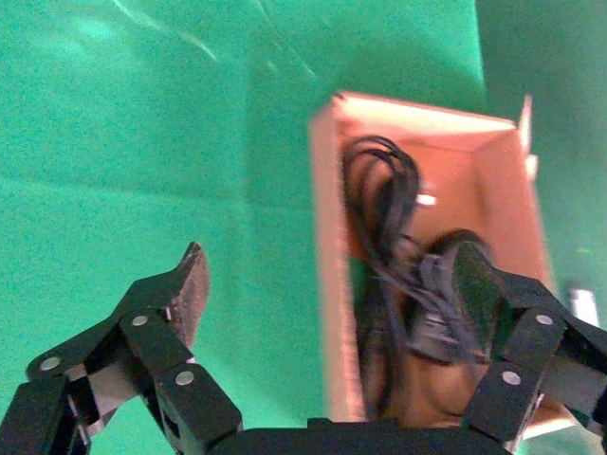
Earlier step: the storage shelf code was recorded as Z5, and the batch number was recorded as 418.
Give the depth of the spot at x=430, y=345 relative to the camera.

32.5 cm

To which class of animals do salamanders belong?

Salamanders are amphibians.

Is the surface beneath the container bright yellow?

No, the surface is green.

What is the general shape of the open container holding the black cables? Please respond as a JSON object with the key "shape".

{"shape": "rectangular"}

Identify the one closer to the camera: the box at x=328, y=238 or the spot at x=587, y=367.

The spot at x=587, y=367

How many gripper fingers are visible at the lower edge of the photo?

Two gripper fingers are visible.

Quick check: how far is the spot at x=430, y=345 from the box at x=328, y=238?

12.2 cm

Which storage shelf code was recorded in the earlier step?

Shelf code Z5

